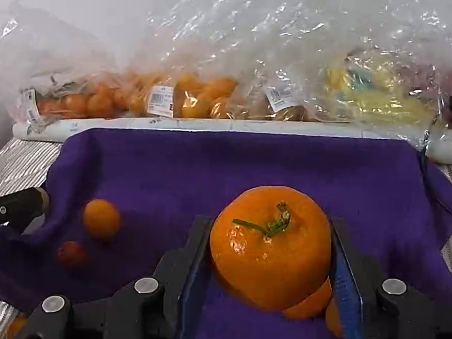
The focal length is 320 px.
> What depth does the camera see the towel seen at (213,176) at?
About 28.5cm
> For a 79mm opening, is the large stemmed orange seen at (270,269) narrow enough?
Yes
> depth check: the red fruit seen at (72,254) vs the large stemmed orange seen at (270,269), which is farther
The red fruit
